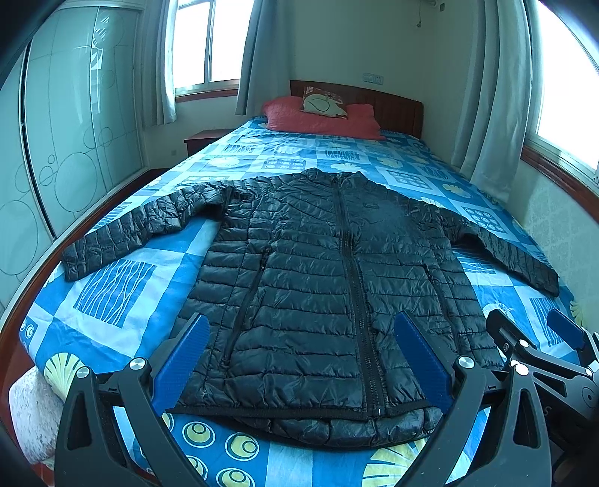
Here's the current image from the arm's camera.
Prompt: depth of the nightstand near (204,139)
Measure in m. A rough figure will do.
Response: Around 1.6 metres.

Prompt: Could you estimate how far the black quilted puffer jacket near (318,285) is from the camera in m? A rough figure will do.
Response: Around 0.3 metres.

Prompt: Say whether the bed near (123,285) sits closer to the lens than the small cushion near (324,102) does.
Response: Yes.

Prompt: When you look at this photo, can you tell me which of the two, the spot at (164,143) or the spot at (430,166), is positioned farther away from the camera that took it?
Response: The spot at (164,143).

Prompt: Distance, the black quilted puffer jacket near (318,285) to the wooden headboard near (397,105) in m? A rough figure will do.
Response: Around 1.9 metres.

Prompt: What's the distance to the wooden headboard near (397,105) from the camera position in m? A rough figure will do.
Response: Around 1.5 metres.

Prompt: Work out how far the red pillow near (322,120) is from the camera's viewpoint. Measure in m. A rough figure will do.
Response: Around 1.4 metres.

